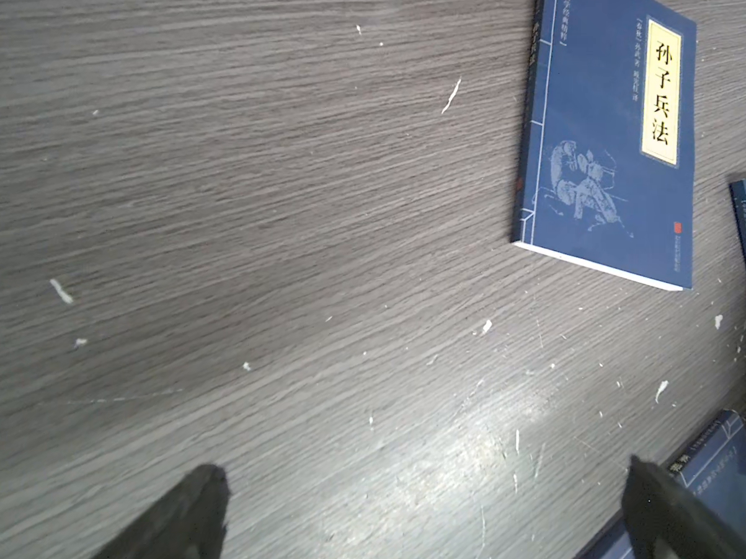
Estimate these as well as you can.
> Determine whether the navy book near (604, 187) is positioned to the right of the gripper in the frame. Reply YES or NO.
YES
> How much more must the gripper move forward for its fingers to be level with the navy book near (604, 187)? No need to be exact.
18 centimeters
